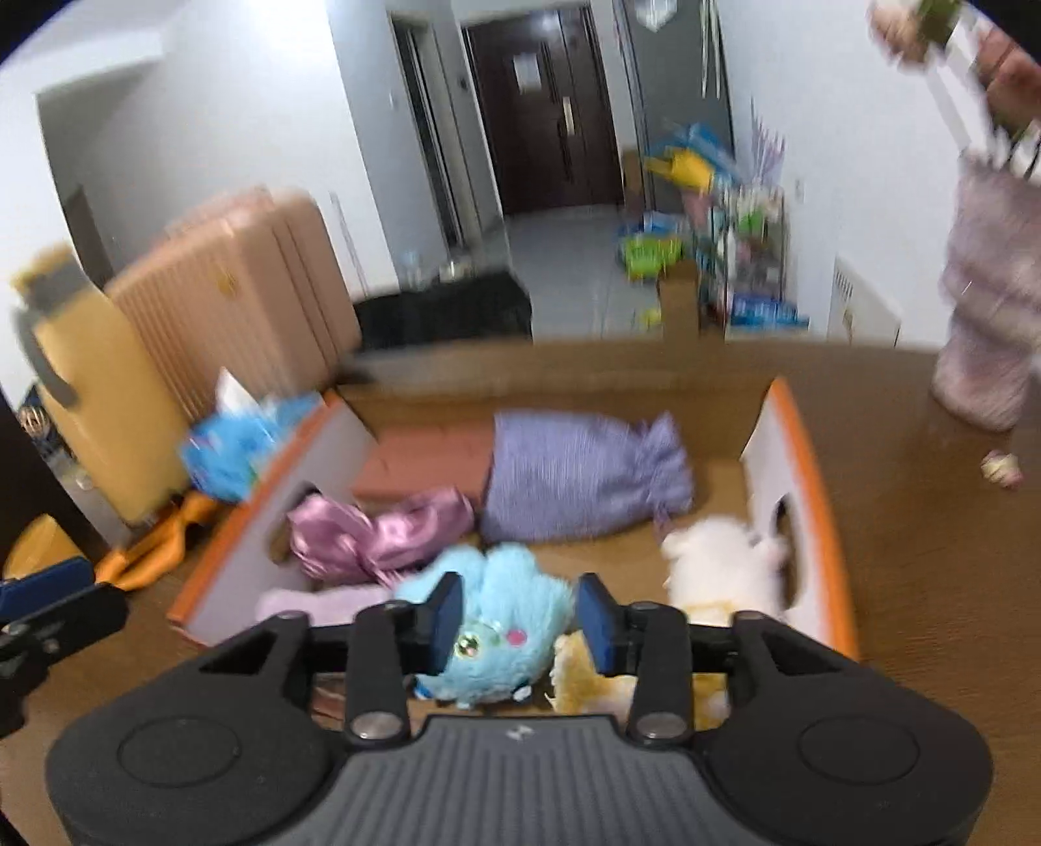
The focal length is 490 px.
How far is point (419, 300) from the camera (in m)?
1.096
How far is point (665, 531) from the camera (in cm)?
29.3
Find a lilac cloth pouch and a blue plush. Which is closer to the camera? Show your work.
Lilac cloth pouch: at (569, 477), depth ≈ 29.6 cm
Blue plush: at (514, 609), depth ≈ 23.1 cm
Comparison: 23.1 < 29.6
Closer to the camera: blue plush
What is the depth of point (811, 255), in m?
1.264
